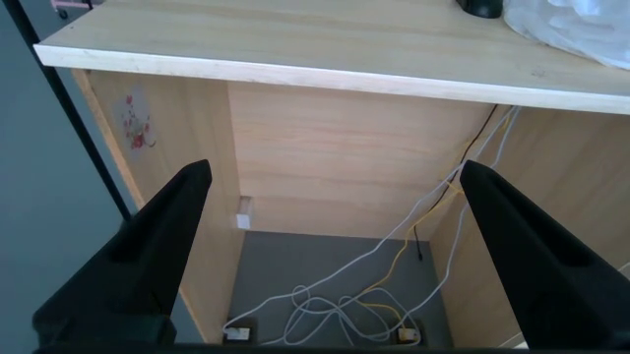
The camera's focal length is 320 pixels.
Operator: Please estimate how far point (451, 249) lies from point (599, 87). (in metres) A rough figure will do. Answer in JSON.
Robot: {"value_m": 0.91}
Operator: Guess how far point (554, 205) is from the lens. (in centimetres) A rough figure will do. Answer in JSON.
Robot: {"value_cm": 71}
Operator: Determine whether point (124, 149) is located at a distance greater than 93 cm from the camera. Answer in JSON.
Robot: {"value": false}
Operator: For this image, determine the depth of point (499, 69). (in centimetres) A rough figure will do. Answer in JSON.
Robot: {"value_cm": 30}
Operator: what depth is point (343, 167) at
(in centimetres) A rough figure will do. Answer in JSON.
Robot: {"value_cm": 105}
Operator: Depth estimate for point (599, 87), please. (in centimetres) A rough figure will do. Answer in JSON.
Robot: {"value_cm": 29}
